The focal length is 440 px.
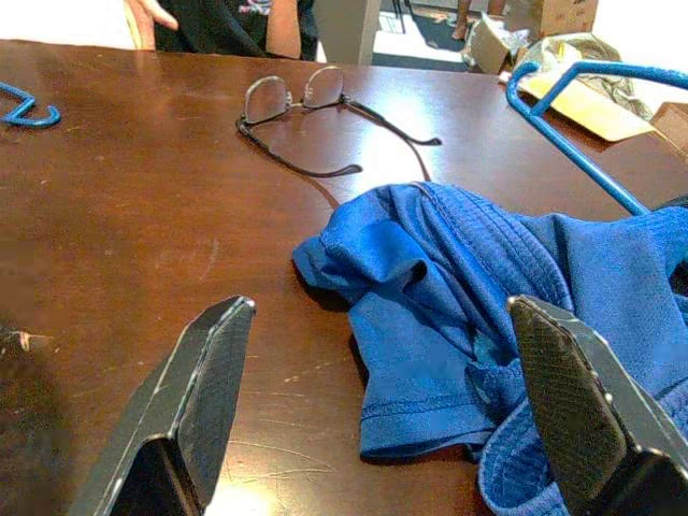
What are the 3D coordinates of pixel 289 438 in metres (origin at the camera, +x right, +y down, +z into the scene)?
(-0.026, 0.086, 0.213)

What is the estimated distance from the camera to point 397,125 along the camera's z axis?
1.535ft

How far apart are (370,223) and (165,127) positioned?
24.7 centimetres

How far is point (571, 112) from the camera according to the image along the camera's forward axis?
0.515 meters

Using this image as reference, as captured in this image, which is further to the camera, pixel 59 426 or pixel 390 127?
pixel 390 127

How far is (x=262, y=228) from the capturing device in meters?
0.323

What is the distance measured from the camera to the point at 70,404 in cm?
21.3

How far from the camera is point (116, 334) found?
24.4cm

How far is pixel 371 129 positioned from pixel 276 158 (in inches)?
4.61

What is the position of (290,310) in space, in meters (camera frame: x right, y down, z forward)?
(-0.032, 0.031, 0.271)

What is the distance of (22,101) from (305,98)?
267mm

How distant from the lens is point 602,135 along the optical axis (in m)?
0.486

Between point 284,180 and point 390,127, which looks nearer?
point 284,180

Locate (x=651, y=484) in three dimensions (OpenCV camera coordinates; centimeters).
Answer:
(4.5, 3.3, 6.4)

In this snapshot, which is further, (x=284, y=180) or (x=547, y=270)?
(x=284, y=180)

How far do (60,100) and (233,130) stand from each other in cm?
17.1

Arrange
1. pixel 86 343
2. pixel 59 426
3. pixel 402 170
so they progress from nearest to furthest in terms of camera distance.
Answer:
pixel 59 426, pixel 86 343, pixel 402 170

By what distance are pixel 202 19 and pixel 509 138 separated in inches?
24.89

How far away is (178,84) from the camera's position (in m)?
0.485

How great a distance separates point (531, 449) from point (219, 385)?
0.538 feet

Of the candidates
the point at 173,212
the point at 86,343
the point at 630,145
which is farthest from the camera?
the point at 630,145

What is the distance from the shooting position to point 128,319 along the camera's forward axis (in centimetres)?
25.2

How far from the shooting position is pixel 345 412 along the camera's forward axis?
22.6 cm
